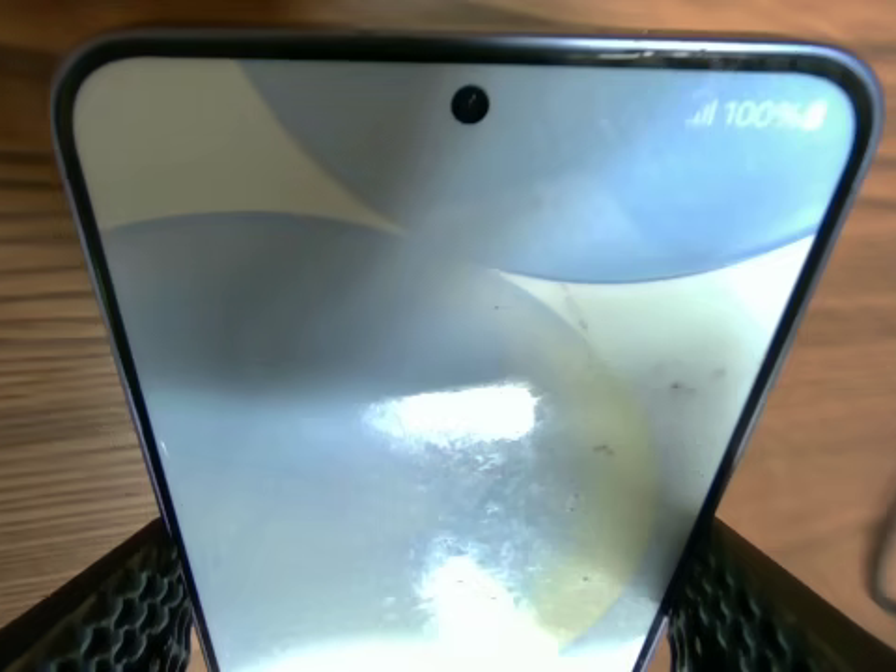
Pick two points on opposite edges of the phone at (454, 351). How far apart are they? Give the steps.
Physical size ≈ 7.6 cm
Edge pixels: (116, 351), (784, 351)
Size in the image = 784 - 116 = 668 px
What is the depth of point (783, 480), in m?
0.20
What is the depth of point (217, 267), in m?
0.06
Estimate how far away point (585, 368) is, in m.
0.07
